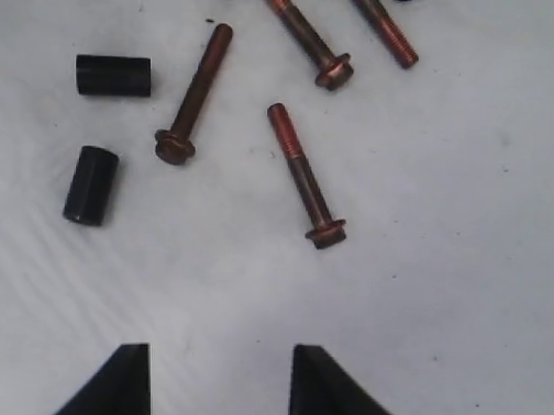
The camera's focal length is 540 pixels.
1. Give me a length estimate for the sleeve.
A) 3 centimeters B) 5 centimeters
A
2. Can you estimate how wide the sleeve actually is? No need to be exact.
2 centimeters
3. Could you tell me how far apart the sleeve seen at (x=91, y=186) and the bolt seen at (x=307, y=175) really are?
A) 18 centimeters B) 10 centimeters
B
